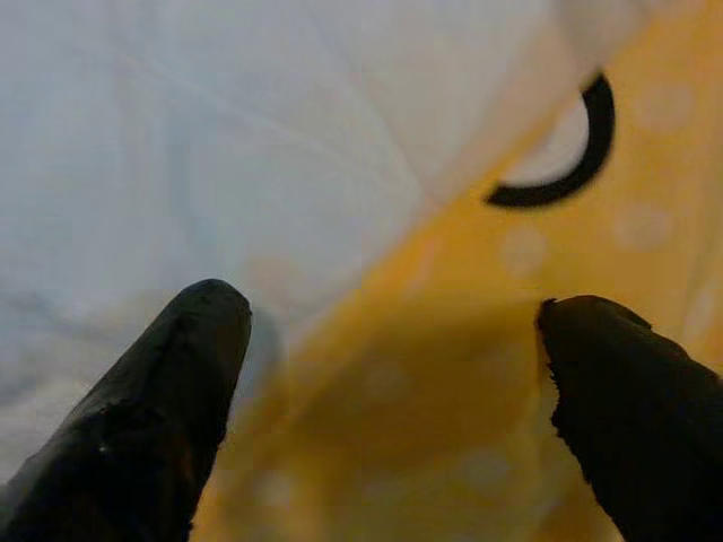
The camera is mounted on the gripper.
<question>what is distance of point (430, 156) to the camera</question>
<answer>around 11.3cm</answer>
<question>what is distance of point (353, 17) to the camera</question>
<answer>around 11.9cm</answer>
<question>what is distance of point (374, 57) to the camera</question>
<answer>around 11.7cm</answer>
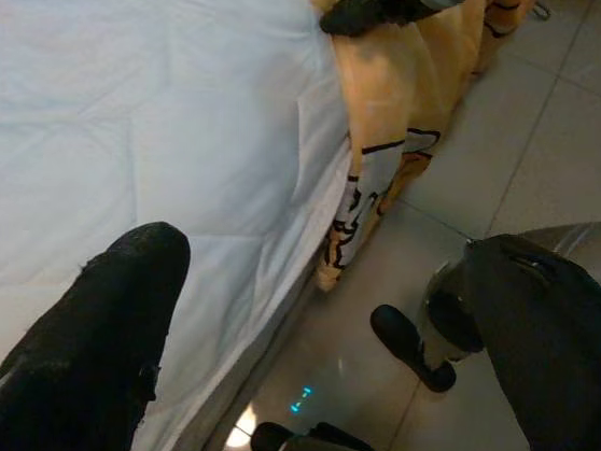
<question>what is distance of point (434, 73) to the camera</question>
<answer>around 40.6cm</answer>
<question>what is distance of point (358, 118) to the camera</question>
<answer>around 36.2cm</answer>
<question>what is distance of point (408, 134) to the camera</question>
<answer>around 44.2cm</answer>
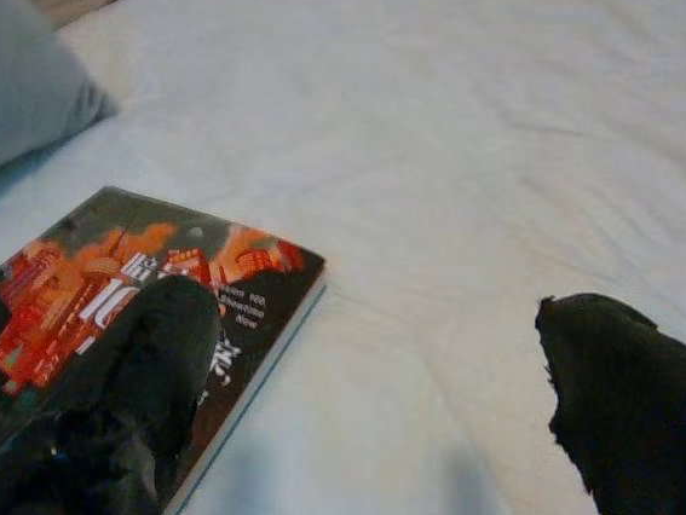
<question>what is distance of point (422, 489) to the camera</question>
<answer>around 19.0cm</answer>
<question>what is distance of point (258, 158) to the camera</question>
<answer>around 32.7cm</answer>
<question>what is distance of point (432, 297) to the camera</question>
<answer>around 25.3cm</answer>
